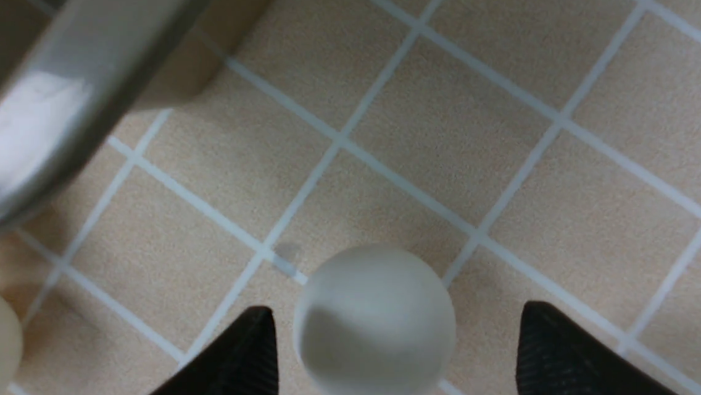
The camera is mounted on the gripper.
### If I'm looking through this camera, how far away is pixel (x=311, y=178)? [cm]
16

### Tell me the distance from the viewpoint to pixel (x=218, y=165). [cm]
17

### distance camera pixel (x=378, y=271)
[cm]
13

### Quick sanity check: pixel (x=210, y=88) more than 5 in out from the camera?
Yes.

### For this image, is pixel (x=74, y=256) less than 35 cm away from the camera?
Yes.

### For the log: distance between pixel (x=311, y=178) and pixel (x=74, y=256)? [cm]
7

